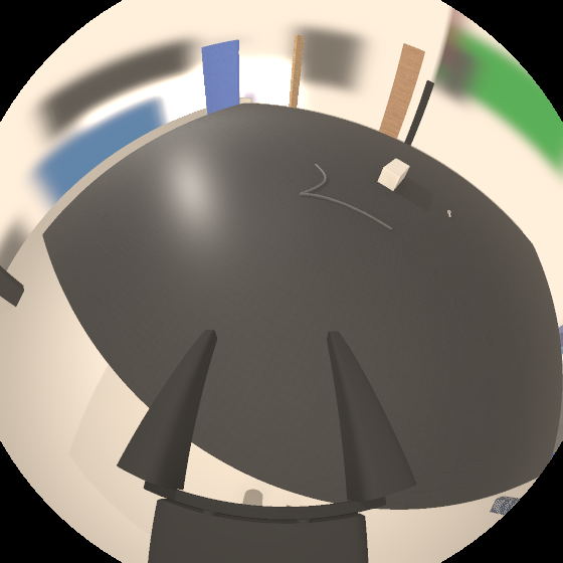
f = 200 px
Is it the block at pixel (x=393, y=174) or the point at (x=162, y=337) that's closer to the camera?
[1] the block at pixel (x=393, y=174) [2] the point at (x=162, y=337)

2

Which is nearest the camera out of the point at (x=304, y=273) and the point at (x=80, y=350)?
[1] the point at (x=304, y=273) [2] the point at (x=80, y=350)

1

If I'm looking through this camera, how far away is the point at (x=365, y=191)?
[1] 15.0 in [2] 30.1 in

1

